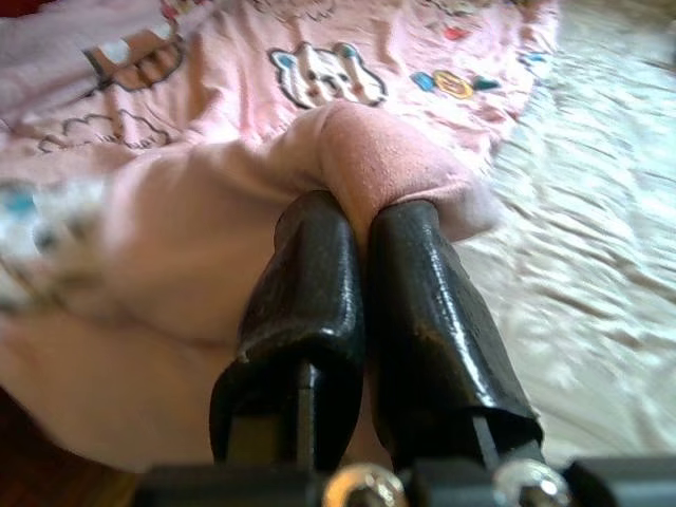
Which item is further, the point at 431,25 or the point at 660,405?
the point at 431,25

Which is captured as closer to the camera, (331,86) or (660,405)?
(660,405)

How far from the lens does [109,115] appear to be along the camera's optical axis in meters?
0.48

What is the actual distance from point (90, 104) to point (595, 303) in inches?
24.84

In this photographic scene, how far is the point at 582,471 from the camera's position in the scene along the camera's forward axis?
5.3cm

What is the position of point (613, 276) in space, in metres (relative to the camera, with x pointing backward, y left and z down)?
(-0.514, -0.345, 0.032)

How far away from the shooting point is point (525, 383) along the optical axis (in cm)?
40.4

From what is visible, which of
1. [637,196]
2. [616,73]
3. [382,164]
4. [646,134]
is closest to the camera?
[382,164]

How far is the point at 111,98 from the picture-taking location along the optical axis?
0.50m

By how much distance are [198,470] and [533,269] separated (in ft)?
1.71

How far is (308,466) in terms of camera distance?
61mm

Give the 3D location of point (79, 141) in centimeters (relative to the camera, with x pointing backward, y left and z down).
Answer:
(-45.9, 28.0, -12.0)

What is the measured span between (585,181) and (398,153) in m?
0.67

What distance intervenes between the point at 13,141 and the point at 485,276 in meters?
0.55

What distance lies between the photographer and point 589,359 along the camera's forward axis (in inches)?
16.95

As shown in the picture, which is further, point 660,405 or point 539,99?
point 539,99

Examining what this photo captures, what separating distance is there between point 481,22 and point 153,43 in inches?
26.41

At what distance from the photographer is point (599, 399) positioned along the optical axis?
15.86 inches

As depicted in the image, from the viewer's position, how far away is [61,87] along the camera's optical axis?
50.2 cm

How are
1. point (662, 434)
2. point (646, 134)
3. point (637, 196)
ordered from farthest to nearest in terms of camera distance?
point (646, 134), point (637, 196), point (662, 434)

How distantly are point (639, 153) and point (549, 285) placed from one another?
0.40m

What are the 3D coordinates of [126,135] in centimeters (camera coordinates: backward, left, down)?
(-46.5, 23.2, -12.7)

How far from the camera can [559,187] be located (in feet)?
2.02
